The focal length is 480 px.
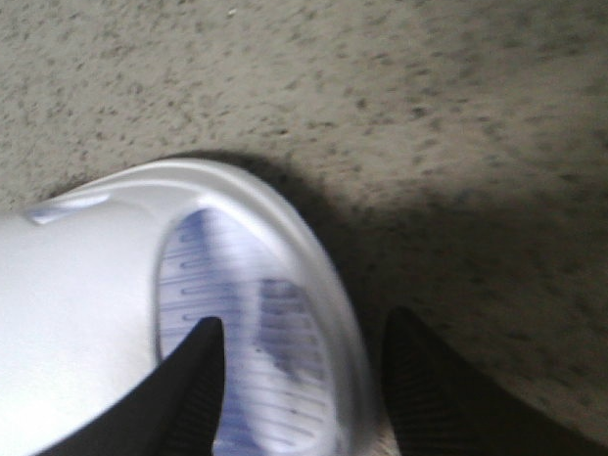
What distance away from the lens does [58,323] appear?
0.15 m

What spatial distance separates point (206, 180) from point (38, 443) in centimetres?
9.9

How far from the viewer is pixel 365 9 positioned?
0.13 meters

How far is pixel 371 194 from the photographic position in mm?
135

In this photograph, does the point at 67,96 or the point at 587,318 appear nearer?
the point at 587,318

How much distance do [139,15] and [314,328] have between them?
12.7 cm

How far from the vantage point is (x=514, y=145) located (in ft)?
0.39

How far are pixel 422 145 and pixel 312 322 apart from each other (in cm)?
5.5

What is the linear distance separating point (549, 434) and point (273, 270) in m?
0.08

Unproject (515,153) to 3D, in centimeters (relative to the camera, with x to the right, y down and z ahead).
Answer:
(5.2, -1.8, 11.8)

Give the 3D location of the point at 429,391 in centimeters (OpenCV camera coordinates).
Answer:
(2.1, 2.8, 8.3)

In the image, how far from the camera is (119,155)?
17.9 cm

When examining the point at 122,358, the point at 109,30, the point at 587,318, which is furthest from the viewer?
the point at 109,30

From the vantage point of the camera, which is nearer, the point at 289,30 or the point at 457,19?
the point at 457,19

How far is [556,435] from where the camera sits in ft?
0.21

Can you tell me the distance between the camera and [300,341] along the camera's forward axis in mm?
127

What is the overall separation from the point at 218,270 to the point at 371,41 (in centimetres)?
7.7

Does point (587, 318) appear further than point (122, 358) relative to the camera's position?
No

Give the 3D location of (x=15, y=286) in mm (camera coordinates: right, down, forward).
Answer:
(-91, 18, 154)

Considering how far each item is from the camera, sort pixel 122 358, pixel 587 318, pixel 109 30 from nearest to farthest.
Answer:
pixel 587 318 → pixel 122 358 → pixel 109 30

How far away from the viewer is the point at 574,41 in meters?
0.11

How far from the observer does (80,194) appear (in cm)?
16.2

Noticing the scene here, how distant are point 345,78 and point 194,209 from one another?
57 mm
